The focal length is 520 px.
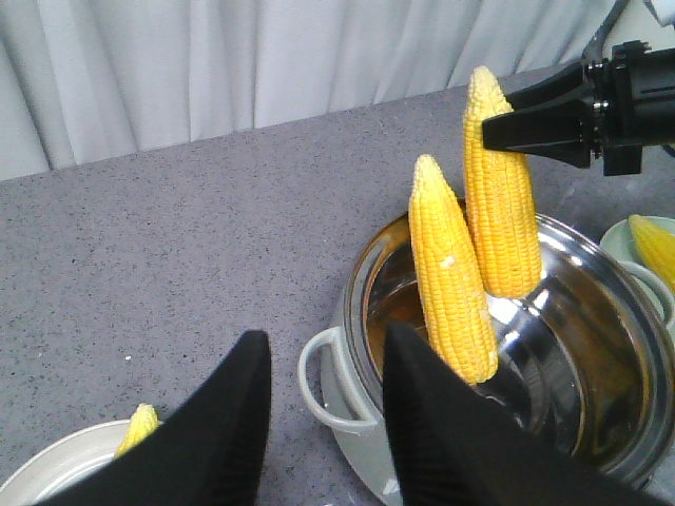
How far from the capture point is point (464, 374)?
0.401 m

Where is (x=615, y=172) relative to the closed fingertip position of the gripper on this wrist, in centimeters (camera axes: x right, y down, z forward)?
(17.6, -6.6, 20.0)

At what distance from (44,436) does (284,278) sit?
0.790ft

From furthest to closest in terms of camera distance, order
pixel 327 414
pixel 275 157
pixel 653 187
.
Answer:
1. pixel 653 187
2. pixel 275 157
3. pixel 327 414

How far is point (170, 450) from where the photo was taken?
2.80 inches

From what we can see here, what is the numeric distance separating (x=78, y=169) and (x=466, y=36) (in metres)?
0.525

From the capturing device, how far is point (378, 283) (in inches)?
16.07

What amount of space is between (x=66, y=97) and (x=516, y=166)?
43.1 cm

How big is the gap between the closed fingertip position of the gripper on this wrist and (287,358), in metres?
0.366

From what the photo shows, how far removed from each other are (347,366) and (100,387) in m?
0.223

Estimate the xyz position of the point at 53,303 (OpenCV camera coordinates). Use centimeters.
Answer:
(-24.9, 6.5, 48.0)

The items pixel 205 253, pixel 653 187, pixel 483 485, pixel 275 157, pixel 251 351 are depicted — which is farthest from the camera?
pixel 653 187

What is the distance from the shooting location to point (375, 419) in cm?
33.1

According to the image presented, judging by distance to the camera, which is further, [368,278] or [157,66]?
[157,66]

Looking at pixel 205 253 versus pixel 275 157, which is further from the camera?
pixel 275 157

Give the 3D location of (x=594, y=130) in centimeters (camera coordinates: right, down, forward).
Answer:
(16.5, -6.3, 32.3)

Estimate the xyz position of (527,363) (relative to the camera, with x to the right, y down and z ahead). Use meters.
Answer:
(0.179, 0.117, 0.466)

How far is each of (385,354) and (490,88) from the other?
310 millimetres

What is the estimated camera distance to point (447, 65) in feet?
2.454

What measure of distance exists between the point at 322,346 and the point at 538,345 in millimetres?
207

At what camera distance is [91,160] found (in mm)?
594

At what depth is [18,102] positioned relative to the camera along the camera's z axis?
0.516m

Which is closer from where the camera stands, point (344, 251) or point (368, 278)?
point (368, 278)

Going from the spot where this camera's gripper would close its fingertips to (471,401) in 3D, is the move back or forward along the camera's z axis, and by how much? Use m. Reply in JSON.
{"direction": "back", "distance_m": 0.036}

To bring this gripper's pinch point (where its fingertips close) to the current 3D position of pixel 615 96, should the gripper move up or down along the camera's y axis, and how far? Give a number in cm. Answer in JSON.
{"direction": "up", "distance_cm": 11.1}

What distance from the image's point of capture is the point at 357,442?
0.375m

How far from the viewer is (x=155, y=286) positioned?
0.506 meters
